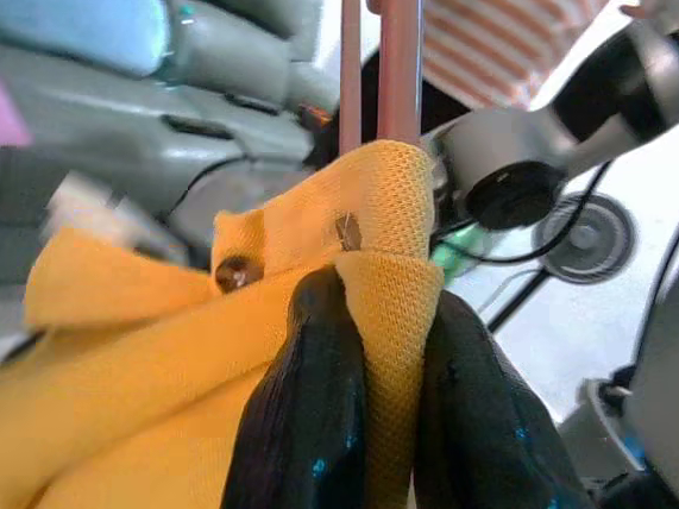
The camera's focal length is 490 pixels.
Question: How far away from the viewer does the spot at pixel (426, 351) sit? (in cm)
Answer: Around 7.2 cm.

Question: How far away from the viewer does the spot at pixel (397, 425) sit? (in cm)
Answer: Around 7.0 cm.

Question: How far away from the viewer does the spot at pixel (390, 38) sit? (in cm)
Answer: Around 8.5 cm.

Question: How far away from the viewer does the spot at pixel (112, 414) sit? (in cm)
Answer: Around 11.0 cm.

Question: How far away from the viewer does the spot at pixel (438, 344) sit? (in cm)
Answer: Around 7.0 cm.

